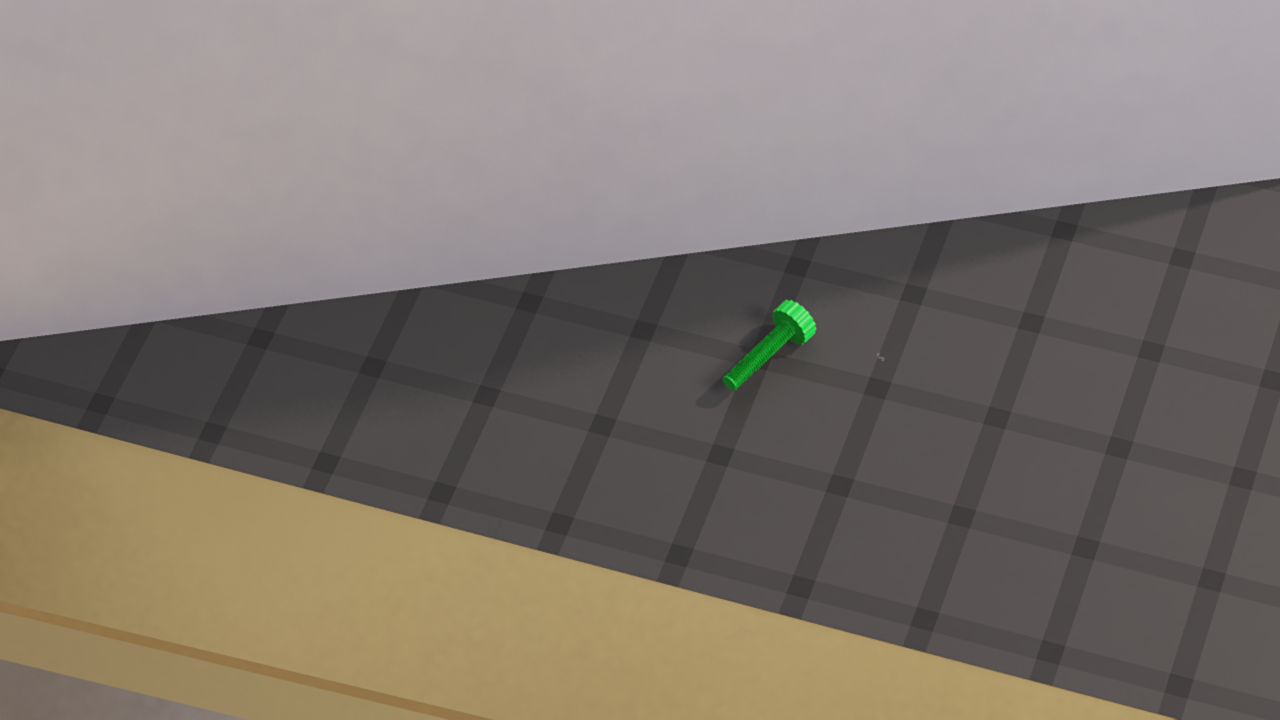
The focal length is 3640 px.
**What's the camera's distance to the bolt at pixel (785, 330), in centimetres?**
98.5 centimeters or so.

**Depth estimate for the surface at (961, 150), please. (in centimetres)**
It's 99.1 centimeters away.

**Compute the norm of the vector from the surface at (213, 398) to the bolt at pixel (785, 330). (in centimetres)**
About 15.7 centimeters.

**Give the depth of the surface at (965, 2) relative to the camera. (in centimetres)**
About 94.3 centimeters.

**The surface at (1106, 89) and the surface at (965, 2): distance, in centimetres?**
5.7 centimeters or so.

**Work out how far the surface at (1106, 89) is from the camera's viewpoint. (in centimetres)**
97.7 centimeters or so.

